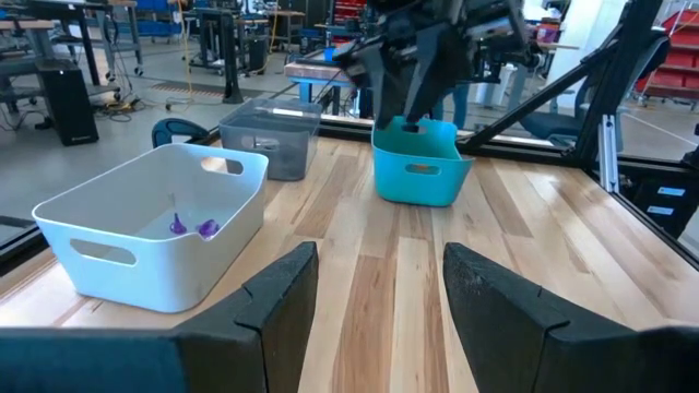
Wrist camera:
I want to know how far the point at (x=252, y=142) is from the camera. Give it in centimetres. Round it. about 52 cm
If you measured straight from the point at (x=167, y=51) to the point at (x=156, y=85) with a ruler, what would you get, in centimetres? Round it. about 129 cm
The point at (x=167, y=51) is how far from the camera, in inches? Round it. about 223 in
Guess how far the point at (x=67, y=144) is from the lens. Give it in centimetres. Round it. about 294 cm
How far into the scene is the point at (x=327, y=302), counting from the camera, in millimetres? about 333 mm
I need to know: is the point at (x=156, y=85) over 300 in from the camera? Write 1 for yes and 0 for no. 0
